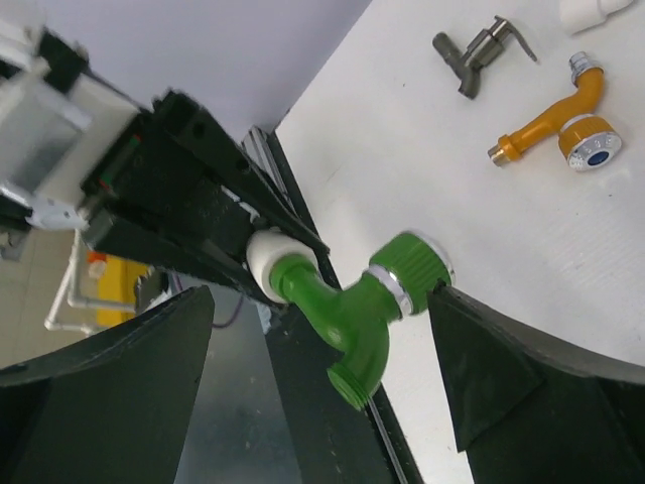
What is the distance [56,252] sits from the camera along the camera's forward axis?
252.3cm

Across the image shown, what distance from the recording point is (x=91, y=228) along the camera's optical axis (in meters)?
0.187

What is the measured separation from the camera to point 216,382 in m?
0.671

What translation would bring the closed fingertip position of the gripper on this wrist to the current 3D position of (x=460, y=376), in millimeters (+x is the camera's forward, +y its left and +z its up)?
(-34, -42, -21)

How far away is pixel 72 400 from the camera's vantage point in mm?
67

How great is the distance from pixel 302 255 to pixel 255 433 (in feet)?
1.413

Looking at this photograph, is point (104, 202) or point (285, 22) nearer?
point (104, 202)

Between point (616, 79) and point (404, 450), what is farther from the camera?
point (404, 450)

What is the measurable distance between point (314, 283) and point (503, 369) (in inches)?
5.18

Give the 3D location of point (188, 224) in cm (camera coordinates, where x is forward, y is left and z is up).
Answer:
(24.7, 8.5, 1.4)

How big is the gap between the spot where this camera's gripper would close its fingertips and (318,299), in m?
0.048

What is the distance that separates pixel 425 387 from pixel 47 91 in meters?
0.380

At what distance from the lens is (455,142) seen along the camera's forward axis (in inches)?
17.23

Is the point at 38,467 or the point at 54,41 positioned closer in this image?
the point at 38,467

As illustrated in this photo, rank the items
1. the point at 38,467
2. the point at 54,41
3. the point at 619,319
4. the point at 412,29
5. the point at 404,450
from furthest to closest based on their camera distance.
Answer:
the point at 412,29 > the point at 404,450 > the point at 619,319 > the point at 54,41 > the point at 38,467

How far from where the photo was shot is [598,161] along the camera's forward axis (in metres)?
0.315

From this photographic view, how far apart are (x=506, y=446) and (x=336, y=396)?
0.407m

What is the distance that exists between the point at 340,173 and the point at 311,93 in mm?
197

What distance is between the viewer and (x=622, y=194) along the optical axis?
311 mm

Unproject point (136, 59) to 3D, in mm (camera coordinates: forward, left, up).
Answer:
(640, 307, 307)

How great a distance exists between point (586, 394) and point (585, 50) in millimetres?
412

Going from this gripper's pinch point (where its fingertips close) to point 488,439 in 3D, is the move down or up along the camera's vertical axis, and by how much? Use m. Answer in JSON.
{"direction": "down", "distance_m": 0.030}

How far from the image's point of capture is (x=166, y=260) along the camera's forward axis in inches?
8.37

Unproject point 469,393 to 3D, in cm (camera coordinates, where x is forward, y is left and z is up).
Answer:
(10.9, -4.1, -4.1)

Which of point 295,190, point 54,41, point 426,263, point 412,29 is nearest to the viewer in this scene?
point 54,41

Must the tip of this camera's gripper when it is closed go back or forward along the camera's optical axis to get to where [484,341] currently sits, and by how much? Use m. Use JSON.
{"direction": "back", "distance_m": 0.051}

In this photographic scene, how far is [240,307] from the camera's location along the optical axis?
2.194ft
